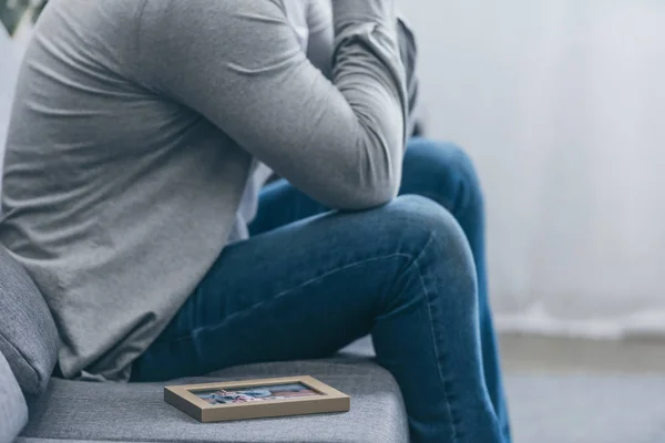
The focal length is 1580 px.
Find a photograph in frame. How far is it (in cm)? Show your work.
Position in the image: (257, 398)
Edge pixels: (166, 400), (348, 398)
Span in the image = sqrt((348 - 166)^2 + (400 - 398)^2) = 182 px
Physical span: about 21.0 cm
Depth = focal length * physical span / span in the image = 1580 * 21.0 / 182 = 182.3 cm
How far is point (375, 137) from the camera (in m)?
1.992
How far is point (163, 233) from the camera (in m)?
2.014
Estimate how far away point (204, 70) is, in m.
1.908
